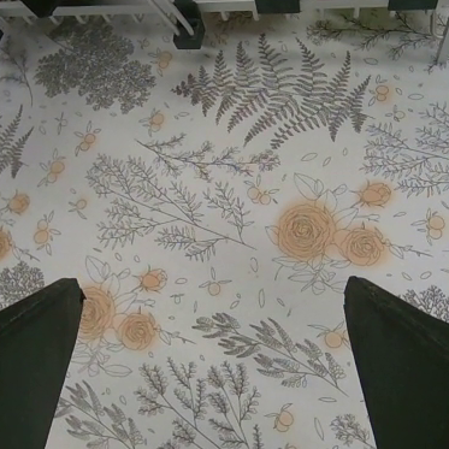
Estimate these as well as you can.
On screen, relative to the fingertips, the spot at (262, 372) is lower.
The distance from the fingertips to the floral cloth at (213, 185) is 22.0 cm.
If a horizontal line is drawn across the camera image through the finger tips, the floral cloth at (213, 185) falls above it.
